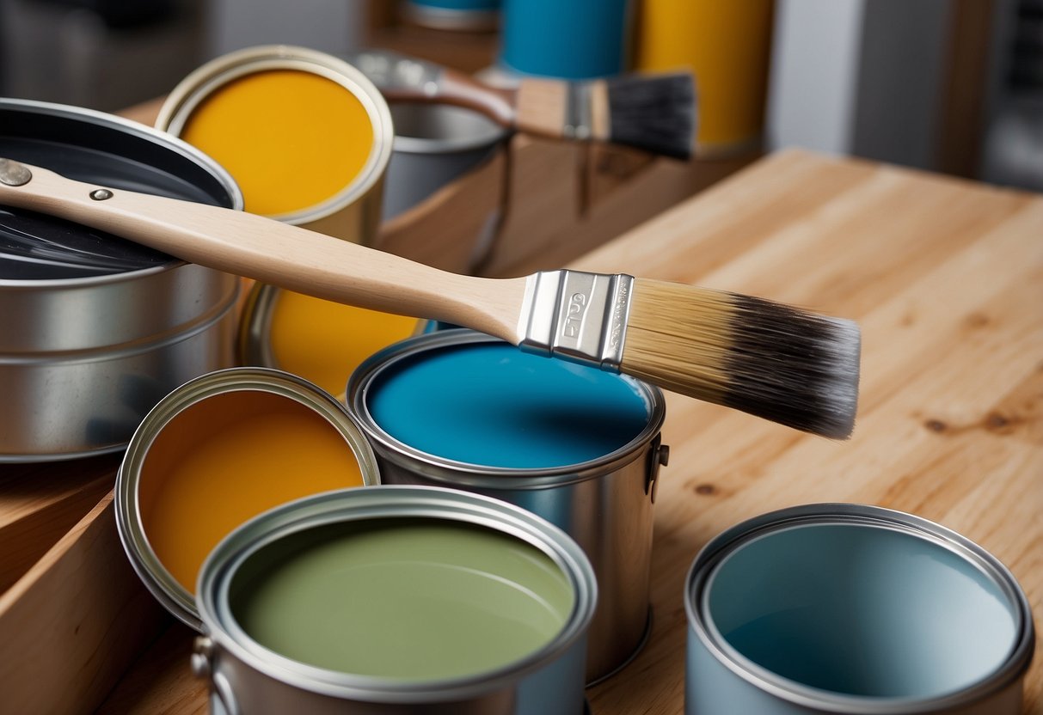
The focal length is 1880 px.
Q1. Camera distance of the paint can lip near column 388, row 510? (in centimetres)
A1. 56.1 cm or so.

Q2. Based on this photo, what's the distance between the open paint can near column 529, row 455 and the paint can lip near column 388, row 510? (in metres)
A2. Around 0.058 m.

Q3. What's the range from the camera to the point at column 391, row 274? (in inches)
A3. The point at column 391, row 274 sits about 24.2 in away.

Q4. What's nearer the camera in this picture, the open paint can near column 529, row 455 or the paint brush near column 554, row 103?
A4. The open paint can.

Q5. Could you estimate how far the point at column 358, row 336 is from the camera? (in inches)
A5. About 28.5 in from the camera.

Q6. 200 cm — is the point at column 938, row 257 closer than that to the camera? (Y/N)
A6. Y

